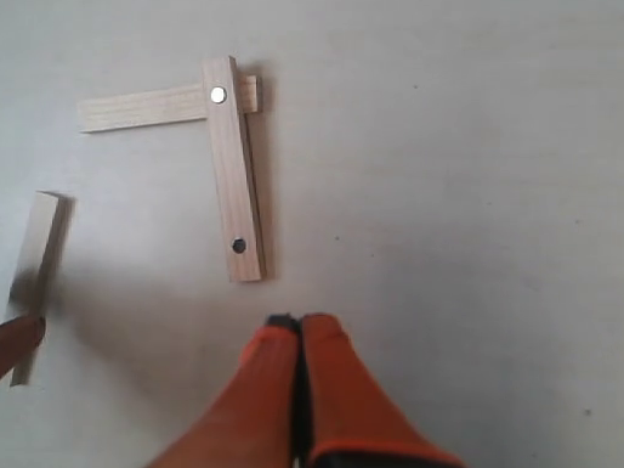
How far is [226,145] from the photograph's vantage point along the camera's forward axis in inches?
11.37

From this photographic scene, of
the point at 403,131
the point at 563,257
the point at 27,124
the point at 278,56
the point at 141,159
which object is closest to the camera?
the point at 563,257

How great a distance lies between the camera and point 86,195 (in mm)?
335

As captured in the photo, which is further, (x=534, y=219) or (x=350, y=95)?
(x=350, y=95)

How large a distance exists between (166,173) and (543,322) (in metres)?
0.20

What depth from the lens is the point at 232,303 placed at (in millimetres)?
301

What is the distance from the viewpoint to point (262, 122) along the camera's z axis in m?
0.29

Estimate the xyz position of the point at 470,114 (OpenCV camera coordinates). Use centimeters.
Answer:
(6.9, -5.2, 25.9)

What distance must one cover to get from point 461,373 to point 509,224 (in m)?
0.07

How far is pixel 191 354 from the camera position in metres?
0.31

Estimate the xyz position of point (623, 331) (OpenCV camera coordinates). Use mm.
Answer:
(120, 37, 238)

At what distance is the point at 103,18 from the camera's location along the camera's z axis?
333 millimetres

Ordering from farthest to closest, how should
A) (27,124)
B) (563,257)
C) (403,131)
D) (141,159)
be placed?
(27,124) → (141,159) → (403,131) → (563,257)

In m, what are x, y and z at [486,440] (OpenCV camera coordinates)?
(0.072, 0.085, 0.256)

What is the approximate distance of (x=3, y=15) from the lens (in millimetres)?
361

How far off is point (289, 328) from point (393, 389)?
0.17 m

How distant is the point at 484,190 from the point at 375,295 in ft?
0.22

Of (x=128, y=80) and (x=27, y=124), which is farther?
(x=27, y=124)

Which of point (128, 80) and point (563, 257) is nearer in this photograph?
point (563, 257)

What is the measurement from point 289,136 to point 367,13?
0.07m

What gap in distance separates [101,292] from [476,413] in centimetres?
20.2

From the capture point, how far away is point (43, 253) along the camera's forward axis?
338 millimetres

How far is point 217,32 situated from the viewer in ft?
1.00
